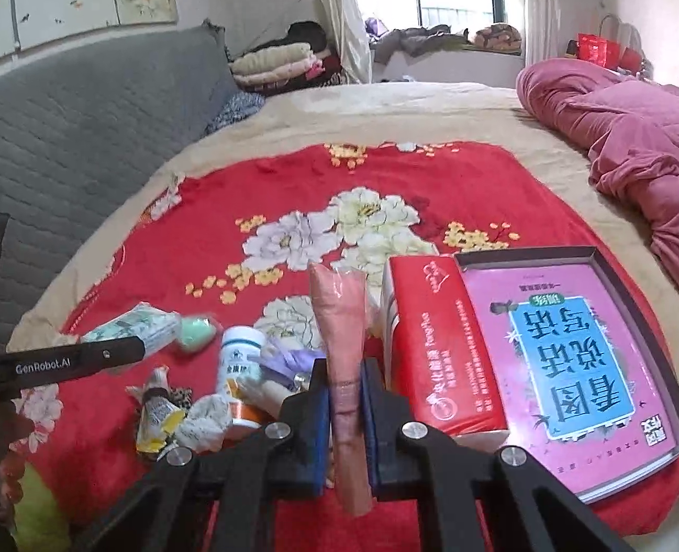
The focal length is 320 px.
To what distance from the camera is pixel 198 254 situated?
50.4cm

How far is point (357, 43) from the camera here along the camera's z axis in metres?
1.984

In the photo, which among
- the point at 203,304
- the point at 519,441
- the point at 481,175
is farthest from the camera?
the point at 481,175

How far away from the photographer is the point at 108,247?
0.598 metres

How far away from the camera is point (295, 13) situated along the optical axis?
2.027 m

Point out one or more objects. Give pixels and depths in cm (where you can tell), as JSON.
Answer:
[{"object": "red tissue box", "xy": [437, 343], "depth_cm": 22.1}, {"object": "flat pink packet", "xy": [343, 359], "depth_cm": 11.2}, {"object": "rumpled pink quilt", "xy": [676, 191]}, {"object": "blue-green band", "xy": [241, 341]}]

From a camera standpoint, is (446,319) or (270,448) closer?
(270,448)

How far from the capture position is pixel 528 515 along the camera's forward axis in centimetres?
4.4

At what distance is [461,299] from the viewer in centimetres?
25.1

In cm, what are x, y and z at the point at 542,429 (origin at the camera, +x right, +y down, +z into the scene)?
(18.0, 13.6, 22.1)

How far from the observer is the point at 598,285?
32.4 cm

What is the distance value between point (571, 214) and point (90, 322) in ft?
2.735

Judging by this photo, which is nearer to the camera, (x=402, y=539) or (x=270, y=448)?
(x=270, y=448)

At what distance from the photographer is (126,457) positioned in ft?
0.787

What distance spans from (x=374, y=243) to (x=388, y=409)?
380mm

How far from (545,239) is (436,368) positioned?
0.344 metres

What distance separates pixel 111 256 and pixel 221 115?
1.089m

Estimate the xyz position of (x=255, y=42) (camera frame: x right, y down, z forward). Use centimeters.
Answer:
(-67.2, -184.8, 199.2)
